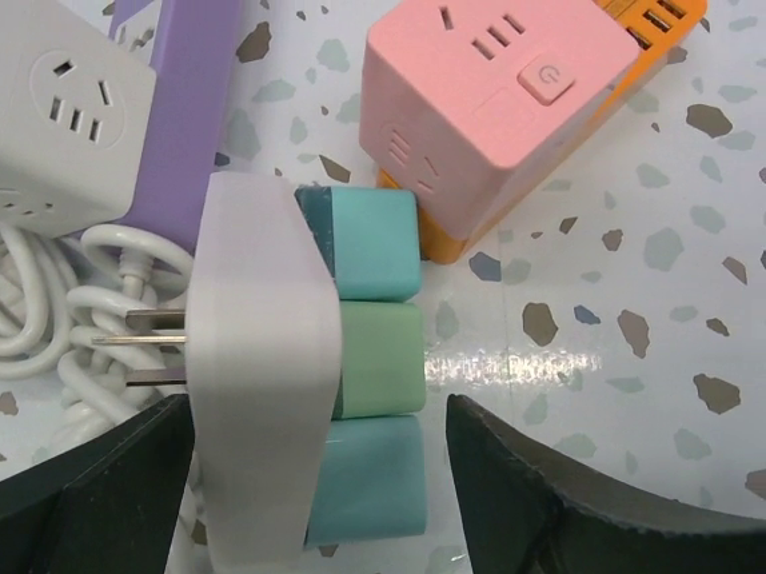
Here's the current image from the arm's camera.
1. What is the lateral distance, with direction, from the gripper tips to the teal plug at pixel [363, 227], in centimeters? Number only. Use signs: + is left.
-1.4
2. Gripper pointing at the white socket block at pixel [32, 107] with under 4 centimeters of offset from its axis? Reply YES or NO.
NO
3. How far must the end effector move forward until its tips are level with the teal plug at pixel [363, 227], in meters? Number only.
0.067
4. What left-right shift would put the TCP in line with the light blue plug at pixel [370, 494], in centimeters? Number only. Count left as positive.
-1.6
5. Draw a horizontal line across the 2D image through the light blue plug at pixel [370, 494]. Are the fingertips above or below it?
above
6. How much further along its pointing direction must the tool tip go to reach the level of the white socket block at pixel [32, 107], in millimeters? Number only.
69
